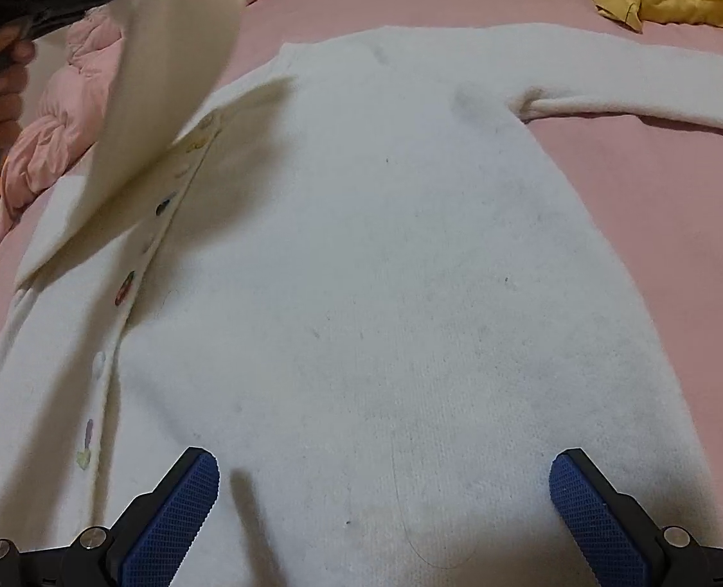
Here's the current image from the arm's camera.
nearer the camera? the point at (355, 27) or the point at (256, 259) the point at (256, 259)
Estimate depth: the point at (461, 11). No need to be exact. roughly 372 millimetres
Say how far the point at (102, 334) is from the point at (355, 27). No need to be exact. roughly 452 millimetres
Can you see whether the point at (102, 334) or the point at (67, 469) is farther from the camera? the point at (102, 334)
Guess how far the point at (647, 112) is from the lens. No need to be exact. roughly 174 millimetres
